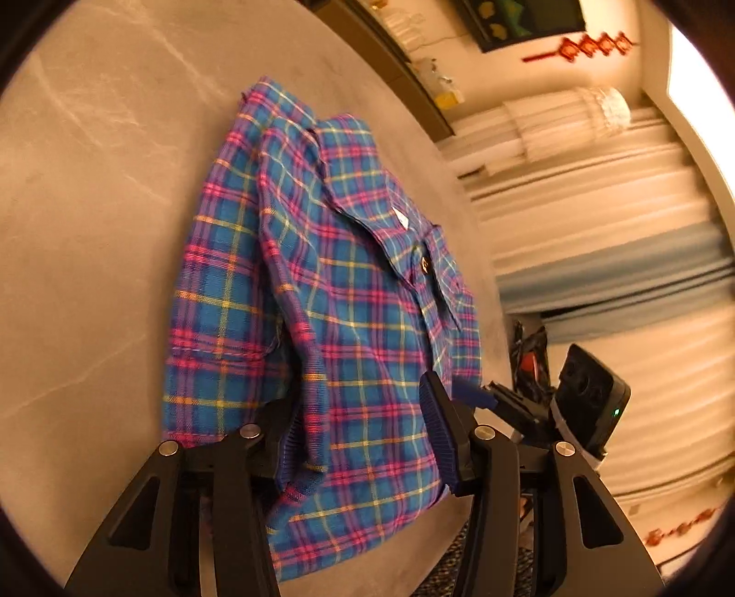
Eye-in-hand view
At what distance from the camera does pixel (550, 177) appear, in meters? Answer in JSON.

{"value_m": 1.507}

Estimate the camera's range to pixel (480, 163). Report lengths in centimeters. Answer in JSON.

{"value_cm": 166.4}

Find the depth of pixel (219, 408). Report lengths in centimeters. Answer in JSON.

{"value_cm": 8.5}

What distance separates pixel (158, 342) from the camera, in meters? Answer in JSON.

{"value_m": 0.076}

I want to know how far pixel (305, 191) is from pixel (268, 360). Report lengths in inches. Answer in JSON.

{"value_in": 3.4}

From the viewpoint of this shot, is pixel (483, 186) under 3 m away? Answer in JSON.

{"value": true}

